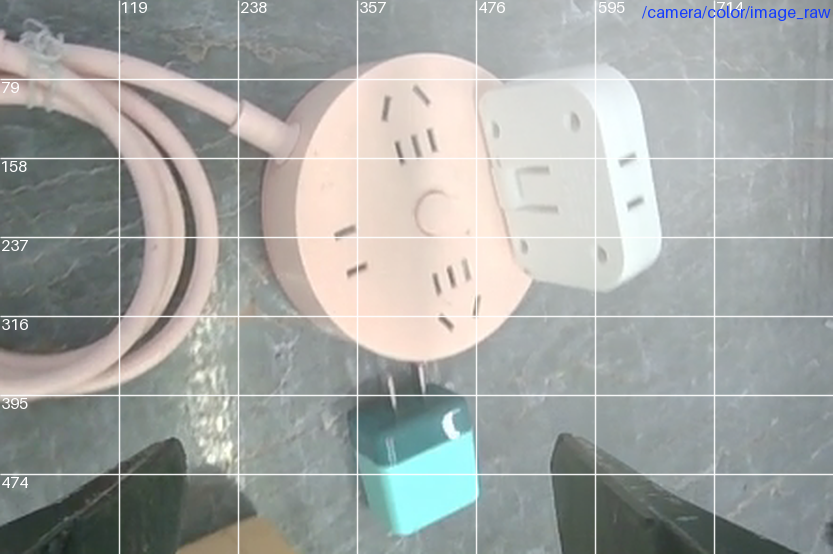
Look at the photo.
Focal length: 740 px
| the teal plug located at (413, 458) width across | 4.6 cm |
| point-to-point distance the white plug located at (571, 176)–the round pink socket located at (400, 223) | 5.6 cm |
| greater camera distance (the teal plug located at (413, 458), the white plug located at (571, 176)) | the teal plug |
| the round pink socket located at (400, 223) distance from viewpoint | 24.0 cm |
